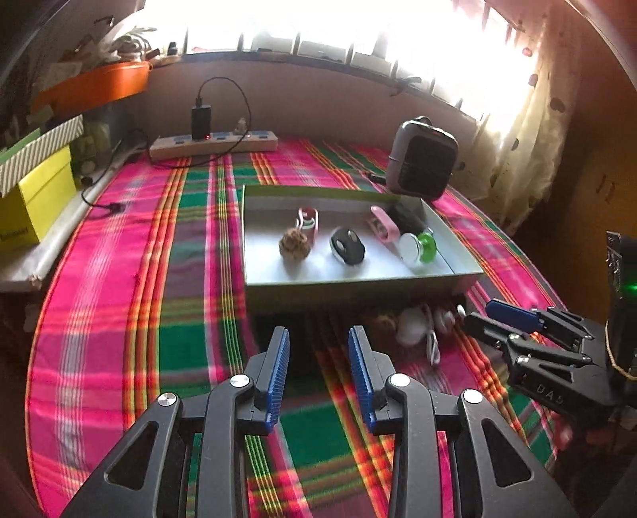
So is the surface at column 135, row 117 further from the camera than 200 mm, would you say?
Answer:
Yep
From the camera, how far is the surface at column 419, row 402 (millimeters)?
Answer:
64
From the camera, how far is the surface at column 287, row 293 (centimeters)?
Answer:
17.0
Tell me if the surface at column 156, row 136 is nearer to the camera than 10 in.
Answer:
Nope
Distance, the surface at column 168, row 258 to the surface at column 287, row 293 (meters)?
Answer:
0.125
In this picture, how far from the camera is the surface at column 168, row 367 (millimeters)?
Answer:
135
